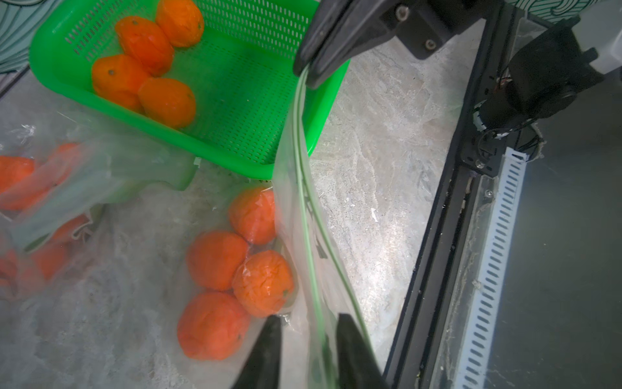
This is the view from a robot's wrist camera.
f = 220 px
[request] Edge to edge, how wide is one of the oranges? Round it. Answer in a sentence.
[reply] To fit around one of the oranges, the fingers should spread 3 in.
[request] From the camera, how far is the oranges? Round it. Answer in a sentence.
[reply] The distance between the lens and the oranges is 10 in.
